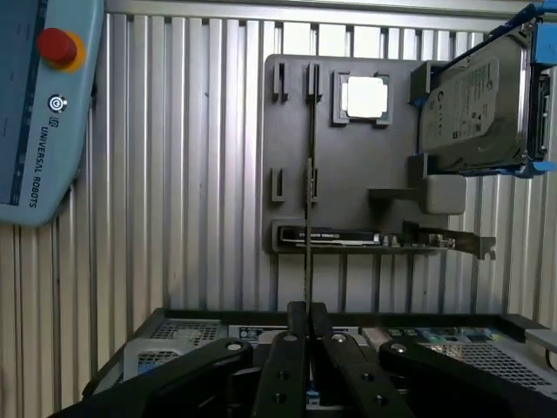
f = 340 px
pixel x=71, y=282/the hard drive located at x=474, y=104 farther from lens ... pixel x=71, y=282
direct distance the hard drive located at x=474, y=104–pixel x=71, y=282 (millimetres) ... 435
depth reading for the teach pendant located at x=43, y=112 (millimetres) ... 326
